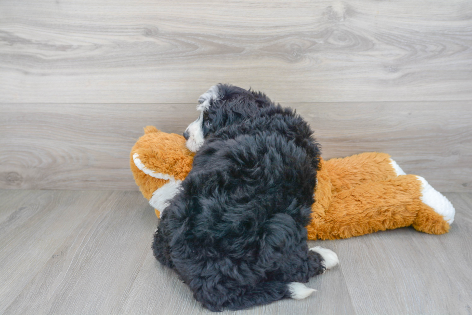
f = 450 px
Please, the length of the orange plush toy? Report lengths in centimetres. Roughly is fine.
48 cm
